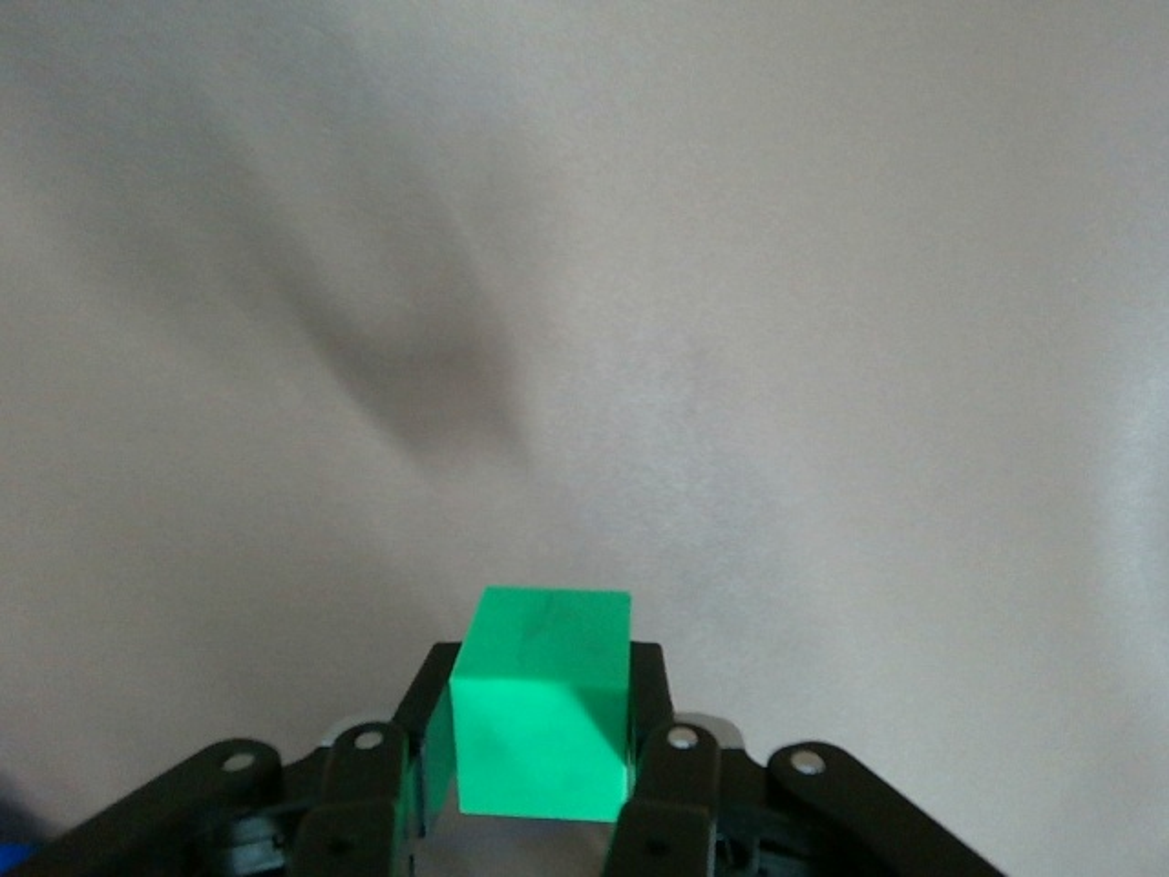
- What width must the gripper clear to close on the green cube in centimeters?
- Measured across, the green cube comes to 3.2 centimetres.
